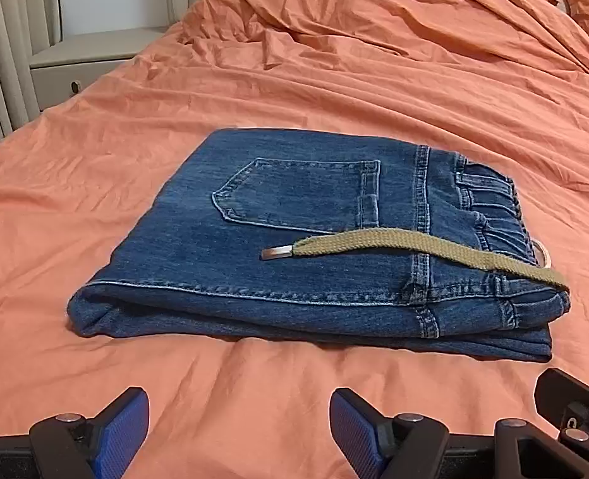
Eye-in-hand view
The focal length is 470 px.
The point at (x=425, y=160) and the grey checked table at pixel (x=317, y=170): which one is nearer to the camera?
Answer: No grey checked table in view
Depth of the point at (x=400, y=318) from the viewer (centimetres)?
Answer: 30.1 centimeters
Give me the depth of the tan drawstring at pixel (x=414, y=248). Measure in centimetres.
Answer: 32.2 centimeters
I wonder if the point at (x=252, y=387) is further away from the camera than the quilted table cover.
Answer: No quilted table cover in this image
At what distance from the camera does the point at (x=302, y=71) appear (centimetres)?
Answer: 74.4 centimeters
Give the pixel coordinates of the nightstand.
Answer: (x=91, y=58)
